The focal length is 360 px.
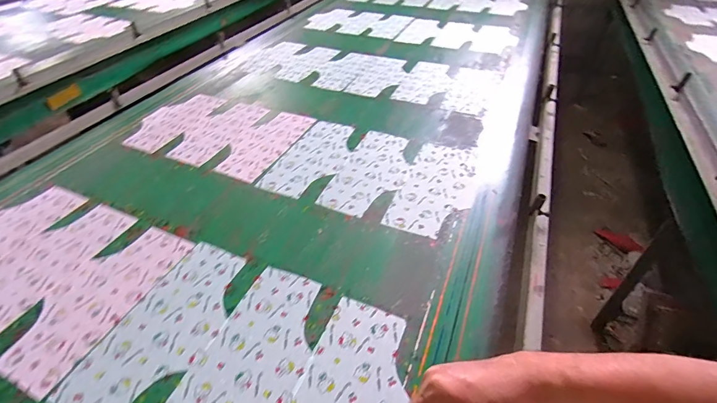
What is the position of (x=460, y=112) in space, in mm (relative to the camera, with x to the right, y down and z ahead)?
(321, -282, 1140)

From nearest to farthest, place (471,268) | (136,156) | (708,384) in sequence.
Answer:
(708,384), (471,268), (136,156)

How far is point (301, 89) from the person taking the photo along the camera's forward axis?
130.6 cm

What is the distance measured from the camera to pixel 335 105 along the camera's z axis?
1.225 meters

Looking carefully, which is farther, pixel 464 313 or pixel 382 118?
pixel 382 118

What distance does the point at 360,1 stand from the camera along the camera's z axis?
2243 mm

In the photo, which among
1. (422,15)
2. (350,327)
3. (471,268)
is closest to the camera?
(350,327)

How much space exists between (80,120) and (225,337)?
1.012 metres

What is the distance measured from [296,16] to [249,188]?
1.543 meters

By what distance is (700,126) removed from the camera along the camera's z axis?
1075 mm

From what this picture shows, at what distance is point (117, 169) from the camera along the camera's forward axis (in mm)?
955

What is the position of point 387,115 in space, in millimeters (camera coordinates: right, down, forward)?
(92, -277, 1158)

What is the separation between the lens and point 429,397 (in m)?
0.347

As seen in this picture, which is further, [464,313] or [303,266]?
[303,266]

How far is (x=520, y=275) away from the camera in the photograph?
697 mm

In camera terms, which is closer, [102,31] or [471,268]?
[471,268]

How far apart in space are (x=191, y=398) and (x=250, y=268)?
0.234 m

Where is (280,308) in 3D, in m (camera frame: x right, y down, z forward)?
(-0.138, 0.188, 0.636)

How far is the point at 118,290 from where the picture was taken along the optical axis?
67.2 cm

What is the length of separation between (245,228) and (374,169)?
351 millimetres

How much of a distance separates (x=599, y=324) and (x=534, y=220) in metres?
1.206

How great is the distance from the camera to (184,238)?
763 mm

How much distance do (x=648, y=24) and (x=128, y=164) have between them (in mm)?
2386
